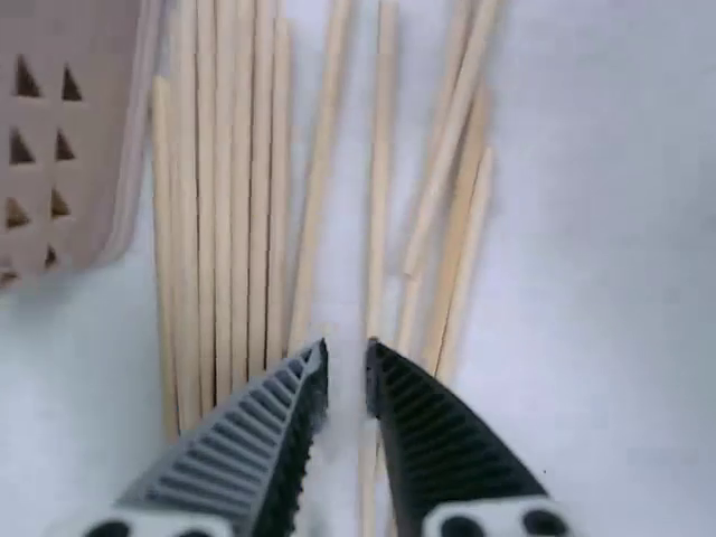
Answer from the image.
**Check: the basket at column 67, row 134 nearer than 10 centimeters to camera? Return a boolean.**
false

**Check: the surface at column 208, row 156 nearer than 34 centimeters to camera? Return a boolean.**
true

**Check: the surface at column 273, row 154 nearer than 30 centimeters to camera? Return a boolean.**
true

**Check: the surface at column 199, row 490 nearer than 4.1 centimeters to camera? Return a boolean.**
false

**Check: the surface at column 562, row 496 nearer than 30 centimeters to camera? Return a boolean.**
true

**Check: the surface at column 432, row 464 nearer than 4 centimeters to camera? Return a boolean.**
false

